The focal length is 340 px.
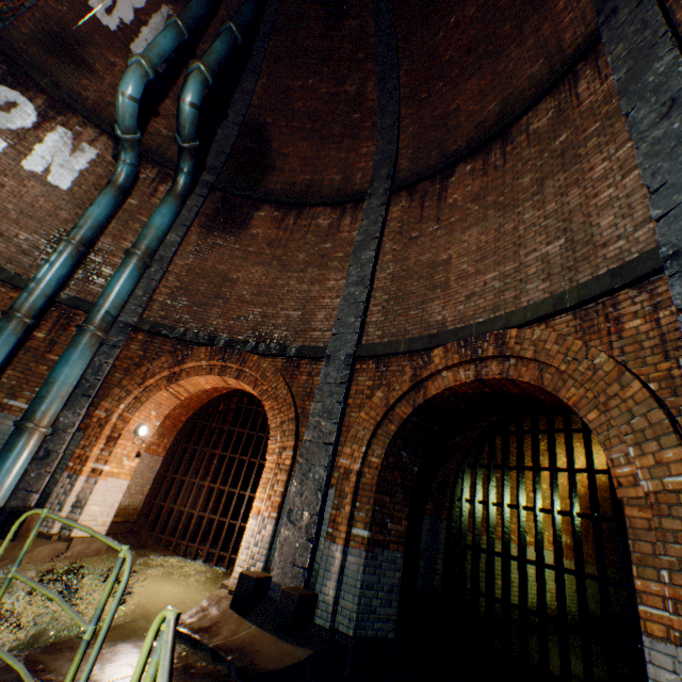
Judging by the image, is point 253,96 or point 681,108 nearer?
point 681,108

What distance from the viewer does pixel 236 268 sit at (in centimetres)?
932

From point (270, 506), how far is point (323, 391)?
89.1 inches

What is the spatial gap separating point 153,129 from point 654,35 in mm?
11558

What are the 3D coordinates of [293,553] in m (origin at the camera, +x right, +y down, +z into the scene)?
(-0.76, 3.39, 5.44)

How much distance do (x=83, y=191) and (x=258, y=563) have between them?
9.71m

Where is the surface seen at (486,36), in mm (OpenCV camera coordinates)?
(3626, -7584, 8500)

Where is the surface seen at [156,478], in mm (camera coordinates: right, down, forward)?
(-5138, 3835, 9477)

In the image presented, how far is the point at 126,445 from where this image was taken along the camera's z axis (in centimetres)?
741

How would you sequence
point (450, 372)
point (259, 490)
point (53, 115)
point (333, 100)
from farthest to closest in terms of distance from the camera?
point (333, 100) > point (53, 115) > point (259, 490) > point (450, 372)

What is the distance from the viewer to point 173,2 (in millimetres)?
10297

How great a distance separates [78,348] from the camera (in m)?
7.14

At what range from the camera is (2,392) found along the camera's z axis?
6.90 m

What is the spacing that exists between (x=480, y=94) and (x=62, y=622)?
1269 centimetres

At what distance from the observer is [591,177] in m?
4.84

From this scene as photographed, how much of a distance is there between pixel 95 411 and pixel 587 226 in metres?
9.38

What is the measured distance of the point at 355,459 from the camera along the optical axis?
5.76 meters

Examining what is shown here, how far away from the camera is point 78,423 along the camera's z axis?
7039 millimetres

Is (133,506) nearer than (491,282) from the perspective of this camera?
No

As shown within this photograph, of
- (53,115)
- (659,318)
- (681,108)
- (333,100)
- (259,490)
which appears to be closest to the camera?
(659,318)

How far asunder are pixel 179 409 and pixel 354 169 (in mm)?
8781

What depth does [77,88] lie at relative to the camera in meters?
9.19

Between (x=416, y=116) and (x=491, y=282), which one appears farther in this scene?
(x=416, y=116)
